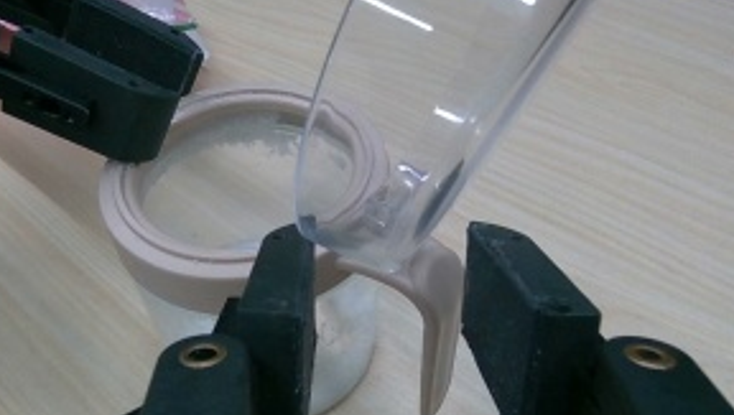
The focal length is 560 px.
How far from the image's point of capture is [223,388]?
61 millimetres

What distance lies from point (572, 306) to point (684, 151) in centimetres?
27.7

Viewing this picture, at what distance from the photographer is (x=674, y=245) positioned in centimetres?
26.0

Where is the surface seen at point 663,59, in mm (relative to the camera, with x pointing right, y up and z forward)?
(193, 96, 372)

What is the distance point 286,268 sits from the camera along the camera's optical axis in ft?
0.276

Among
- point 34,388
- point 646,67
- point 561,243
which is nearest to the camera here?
point 34,388

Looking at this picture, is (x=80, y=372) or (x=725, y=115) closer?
(x=80, y=372)

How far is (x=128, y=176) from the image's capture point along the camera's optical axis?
0.493 feet

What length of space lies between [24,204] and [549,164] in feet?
0.880

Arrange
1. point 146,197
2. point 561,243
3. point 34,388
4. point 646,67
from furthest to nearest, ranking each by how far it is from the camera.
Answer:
point 646,67
point 561,243
point 34,388
point 146,197

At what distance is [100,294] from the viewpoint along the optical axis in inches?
9.12

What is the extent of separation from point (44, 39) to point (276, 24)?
0.268 metres

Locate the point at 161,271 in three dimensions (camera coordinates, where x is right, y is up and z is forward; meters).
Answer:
(-0.048, -0.015, 0.127)

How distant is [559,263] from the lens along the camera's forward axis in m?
0.250

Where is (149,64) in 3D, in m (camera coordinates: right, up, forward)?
(-0.068, 0.044, 0.172)

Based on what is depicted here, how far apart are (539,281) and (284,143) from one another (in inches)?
4.26

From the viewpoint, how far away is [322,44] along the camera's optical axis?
0.375 metres

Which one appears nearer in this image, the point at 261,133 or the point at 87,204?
the point at 261,133

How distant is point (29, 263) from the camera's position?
242 mm

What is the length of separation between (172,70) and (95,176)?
14.0 centimetres

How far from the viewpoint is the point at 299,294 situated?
76mm

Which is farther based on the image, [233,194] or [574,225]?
[574,225]

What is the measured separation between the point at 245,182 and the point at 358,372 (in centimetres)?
8.3
